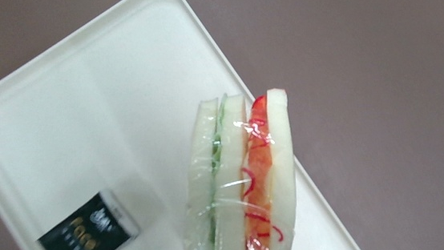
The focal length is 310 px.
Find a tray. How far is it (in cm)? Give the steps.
Location: (104, 131)
Endpoints: (12, 234), (242, 82)
Size in pixels = √((242 − 12)² + (234 − 82)²) = 276 px
Actual size ≈ 27.4 cm
Distance from the camera = focal length × actual size ÷ size in pixels = 310 × 27.4 ÷ 276 = 30.8 cm
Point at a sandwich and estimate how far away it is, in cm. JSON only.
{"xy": [240, 211], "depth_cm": 11.9}
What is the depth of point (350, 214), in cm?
30.7
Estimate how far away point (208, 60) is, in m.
0.316
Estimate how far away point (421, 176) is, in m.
0.310
